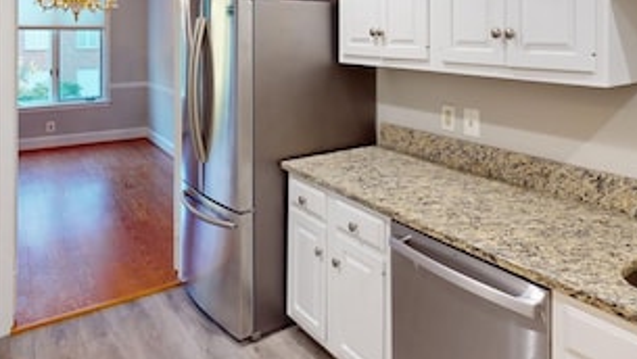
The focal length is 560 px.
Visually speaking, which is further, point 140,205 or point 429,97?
point 140,205

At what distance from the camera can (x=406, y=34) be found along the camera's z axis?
239cm

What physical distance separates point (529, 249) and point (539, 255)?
0.05 m

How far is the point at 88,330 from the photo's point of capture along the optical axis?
3137 mm

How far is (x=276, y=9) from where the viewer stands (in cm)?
270

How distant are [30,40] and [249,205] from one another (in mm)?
6110

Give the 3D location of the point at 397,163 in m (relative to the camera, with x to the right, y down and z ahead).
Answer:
(0.39, -0.08, 2.72)

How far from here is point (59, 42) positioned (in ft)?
25.3

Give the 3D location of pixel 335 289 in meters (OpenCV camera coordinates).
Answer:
(0.09, 0.46, 2.52)

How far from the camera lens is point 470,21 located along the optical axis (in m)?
2.06

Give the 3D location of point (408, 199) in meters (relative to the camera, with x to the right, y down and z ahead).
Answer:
(0.35, 0.07, 2.17)

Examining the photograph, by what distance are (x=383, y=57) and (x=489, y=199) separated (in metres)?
0.83

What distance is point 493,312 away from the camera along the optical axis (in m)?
1.70

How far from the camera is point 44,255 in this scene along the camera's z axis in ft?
13.7

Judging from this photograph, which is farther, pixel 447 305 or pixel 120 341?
pixel 120 341

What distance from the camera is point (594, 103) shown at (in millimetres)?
1973

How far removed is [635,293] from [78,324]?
276 cm

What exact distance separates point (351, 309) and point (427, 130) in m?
0.95

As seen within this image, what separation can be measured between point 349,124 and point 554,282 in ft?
5.65

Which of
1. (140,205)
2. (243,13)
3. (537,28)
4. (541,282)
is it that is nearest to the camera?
(541,282)

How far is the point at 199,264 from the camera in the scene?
3.23 m

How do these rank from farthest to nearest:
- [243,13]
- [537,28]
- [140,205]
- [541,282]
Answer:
1. [140,205]
2. [243,13]
3. [537,28]
4. [541,282]
